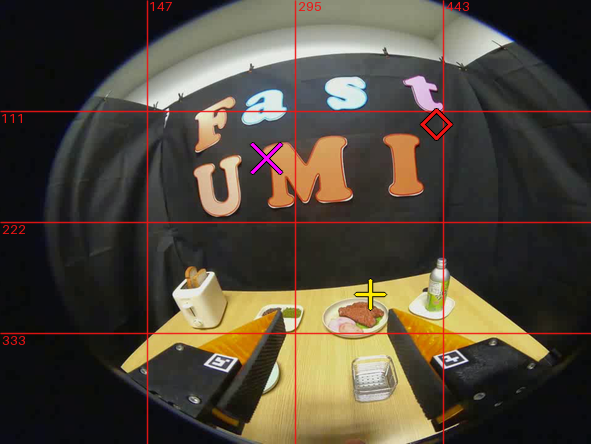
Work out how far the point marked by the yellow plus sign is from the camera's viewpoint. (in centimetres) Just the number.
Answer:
67.8
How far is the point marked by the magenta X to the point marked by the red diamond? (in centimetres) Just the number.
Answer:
79.5
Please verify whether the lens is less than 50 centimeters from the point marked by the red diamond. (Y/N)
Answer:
N.
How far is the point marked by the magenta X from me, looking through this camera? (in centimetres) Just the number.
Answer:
86.7
